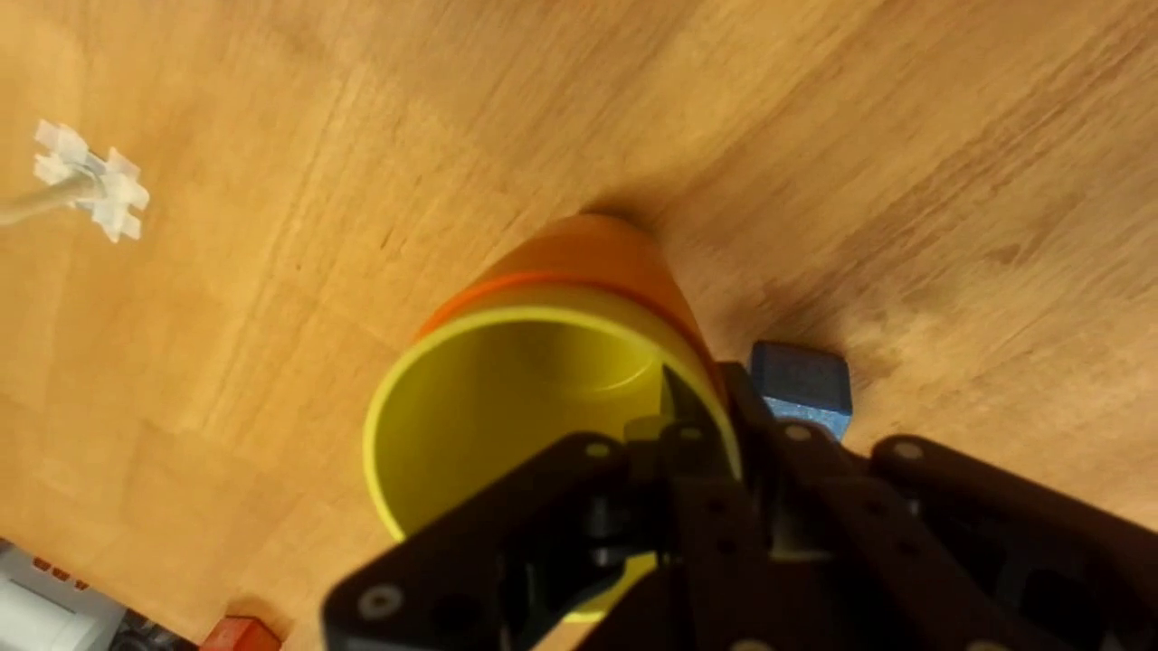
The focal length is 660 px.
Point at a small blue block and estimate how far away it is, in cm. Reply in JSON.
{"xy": [801, 384], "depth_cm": 22.6}
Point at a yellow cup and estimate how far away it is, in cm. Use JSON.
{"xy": [507, 407], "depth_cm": 21.0}
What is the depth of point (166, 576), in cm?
49.4
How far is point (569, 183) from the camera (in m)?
0.224
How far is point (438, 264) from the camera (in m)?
0.258
